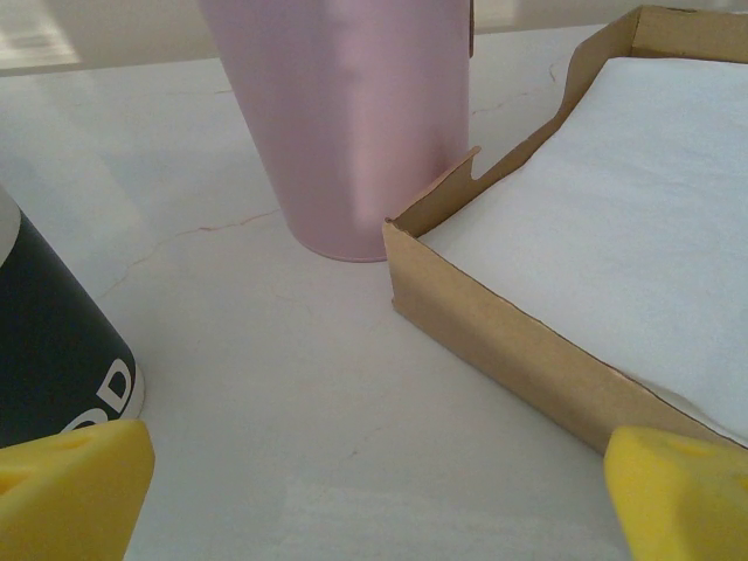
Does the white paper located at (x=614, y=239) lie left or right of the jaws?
right
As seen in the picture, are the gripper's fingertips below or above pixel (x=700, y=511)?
above
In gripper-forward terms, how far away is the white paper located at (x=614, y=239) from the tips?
8.7 centimeters
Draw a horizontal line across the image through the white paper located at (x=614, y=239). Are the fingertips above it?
no
